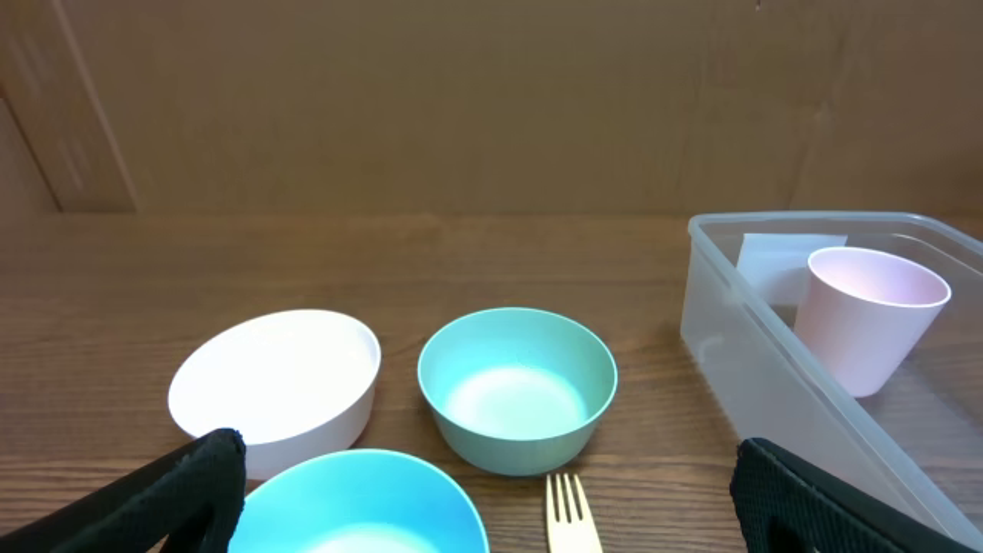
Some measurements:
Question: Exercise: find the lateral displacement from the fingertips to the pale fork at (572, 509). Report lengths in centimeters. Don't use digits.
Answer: four centimetres to the right

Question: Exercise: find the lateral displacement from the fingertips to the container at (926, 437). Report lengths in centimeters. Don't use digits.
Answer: twenty-eight centimetres to the right

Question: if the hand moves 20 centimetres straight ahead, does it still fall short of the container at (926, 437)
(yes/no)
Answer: no

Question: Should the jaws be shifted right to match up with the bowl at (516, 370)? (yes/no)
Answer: yes

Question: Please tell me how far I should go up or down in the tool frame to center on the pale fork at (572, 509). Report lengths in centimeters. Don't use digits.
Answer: fifteen centimetres down

